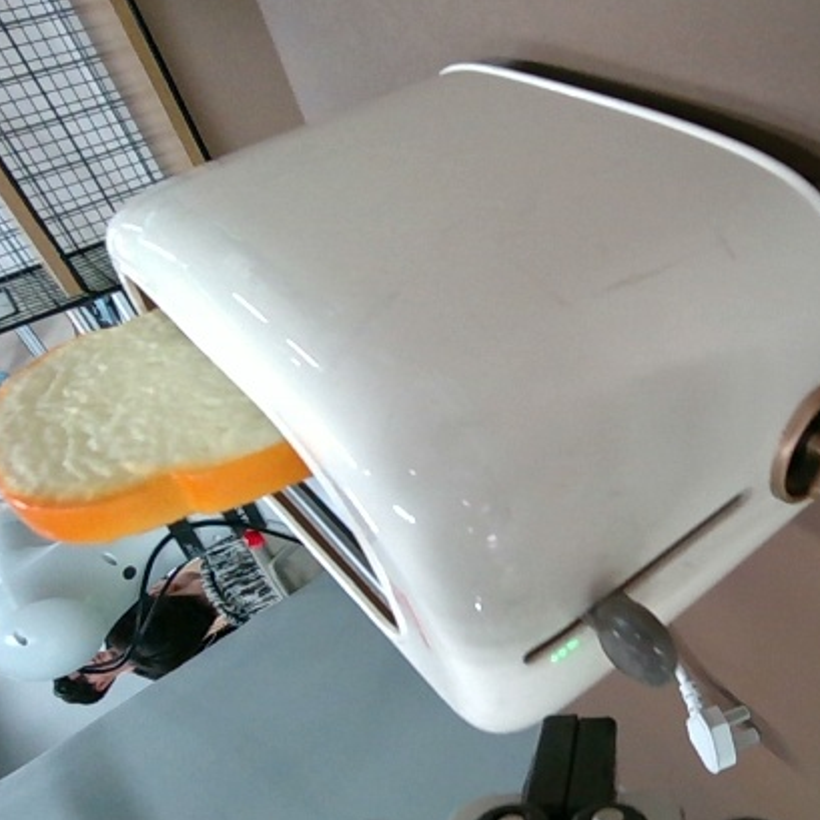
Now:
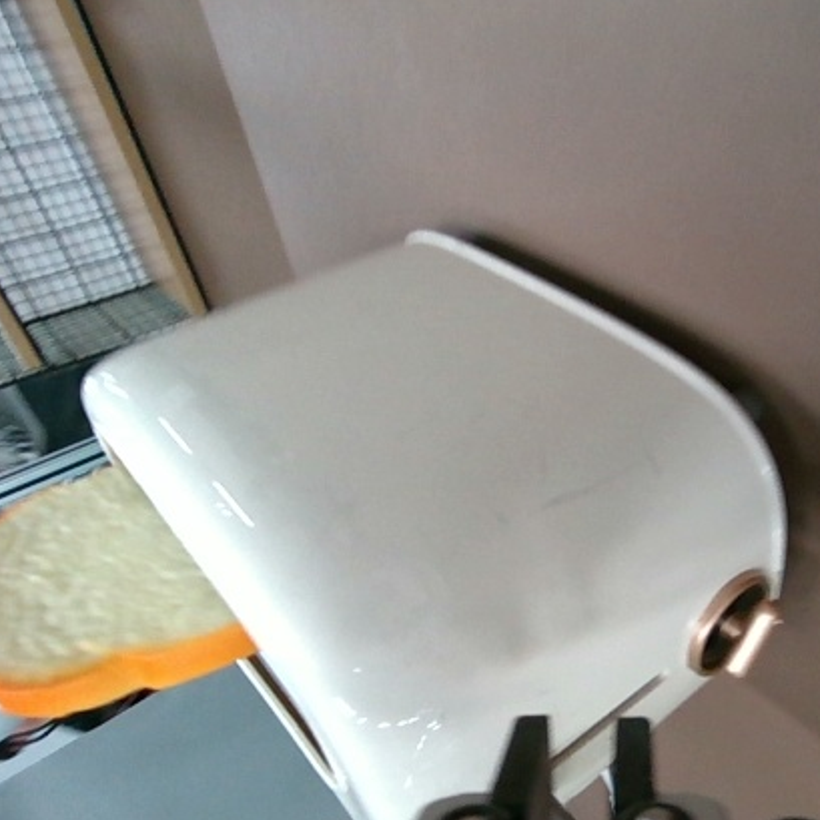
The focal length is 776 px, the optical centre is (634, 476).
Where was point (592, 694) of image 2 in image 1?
[672, 502]
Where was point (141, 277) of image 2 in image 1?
hidden
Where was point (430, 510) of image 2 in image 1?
[483, 295]
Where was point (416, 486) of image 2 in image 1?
[466, 274]
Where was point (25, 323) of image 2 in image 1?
[66, 255]
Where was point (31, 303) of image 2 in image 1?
[69, 236]
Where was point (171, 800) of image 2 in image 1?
[248, 735]
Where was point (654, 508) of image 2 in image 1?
[731, 294]
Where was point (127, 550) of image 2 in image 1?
[166, 382]
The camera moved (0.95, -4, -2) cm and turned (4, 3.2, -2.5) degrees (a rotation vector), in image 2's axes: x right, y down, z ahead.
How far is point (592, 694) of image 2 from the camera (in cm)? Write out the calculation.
In image 1: (672, 502)
Lens distortion: small
Corrected for the turn = (672, 502) rotated by (-4, -3.2, 2.5) degrees = (626, 557)
Parallax in y = 557 - 694 = -137 px
Pixels from centre = 557 - 476 = 81 px
Depth = (focal length × move down - pixels from centre × move ahead) / parallax = (776 × (-4) - 81 × (-2)) / (-137) = (-3104 - (-162)) / (-137) = -2942 / (-137) = 21.5 cm
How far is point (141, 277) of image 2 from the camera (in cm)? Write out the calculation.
In image 1: hidden, so can't triangulate
Estimated depth ≈ 82.0 cm
